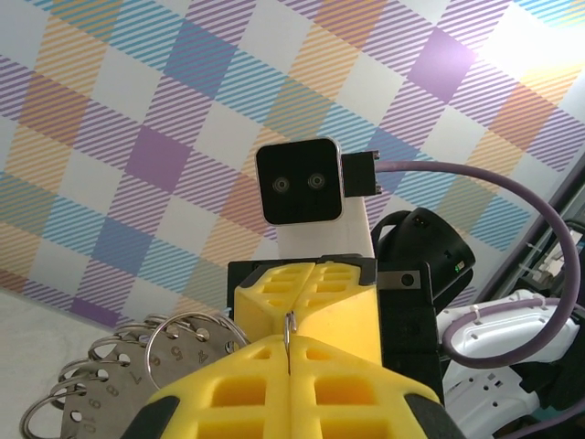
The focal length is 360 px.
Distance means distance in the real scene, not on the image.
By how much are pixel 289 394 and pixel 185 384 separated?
0.065 feet

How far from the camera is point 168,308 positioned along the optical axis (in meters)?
0.689

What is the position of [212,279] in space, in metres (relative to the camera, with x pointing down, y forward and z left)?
(0.110, 0.676, 0.141)

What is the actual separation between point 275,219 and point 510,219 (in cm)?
65.9

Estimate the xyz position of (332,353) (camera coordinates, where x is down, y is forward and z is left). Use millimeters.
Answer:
(29, 79, -10)

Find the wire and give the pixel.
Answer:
(287, 327)

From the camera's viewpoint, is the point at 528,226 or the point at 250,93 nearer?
the point at 250,93

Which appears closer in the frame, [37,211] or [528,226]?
[37,211]

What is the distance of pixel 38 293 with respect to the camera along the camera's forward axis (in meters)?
0.661

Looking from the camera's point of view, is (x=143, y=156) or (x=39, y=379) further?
(x=143, y=156)

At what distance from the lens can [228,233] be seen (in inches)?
25.65

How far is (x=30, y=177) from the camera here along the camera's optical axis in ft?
1.962

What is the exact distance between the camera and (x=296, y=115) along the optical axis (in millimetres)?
595

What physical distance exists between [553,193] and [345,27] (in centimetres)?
49.4

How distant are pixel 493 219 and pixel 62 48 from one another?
0.792m

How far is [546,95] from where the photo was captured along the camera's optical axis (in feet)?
2.011

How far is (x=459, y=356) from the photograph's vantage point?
278 millimetres

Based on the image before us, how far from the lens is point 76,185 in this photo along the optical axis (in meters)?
0.607
